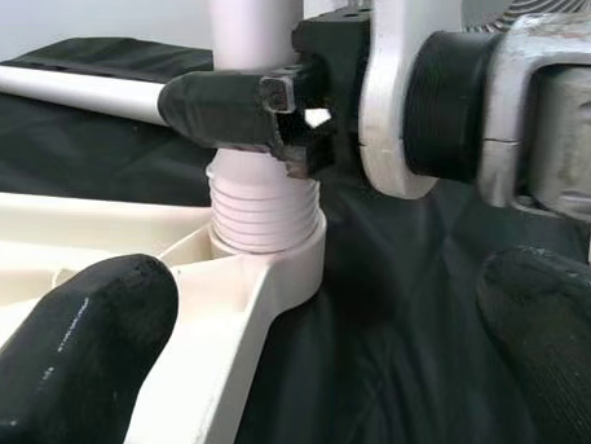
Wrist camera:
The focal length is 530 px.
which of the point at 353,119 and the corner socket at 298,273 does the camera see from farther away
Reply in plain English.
Of the point at 353,119 and the corner socket at 298,273, the one with the larger depth is the corner socket at 298,273.
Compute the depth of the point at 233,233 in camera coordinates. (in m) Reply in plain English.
The range from the camera to the point at 233,233 is 0.225 m.
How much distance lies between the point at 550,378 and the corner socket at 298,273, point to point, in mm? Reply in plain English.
The real-world distance between the point at 550,378 and the corner socket at 298,273 is approximately 160 mm.
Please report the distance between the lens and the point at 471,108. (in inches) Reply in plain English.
The point at 471,108 appears at a camera distance of 5.3 in.
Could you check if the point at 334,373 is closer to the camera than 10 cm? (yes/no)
No
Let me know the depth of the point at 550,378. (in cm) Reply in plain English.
In this image, the depth of the point at 550,378 is roughly 7.7 cm.
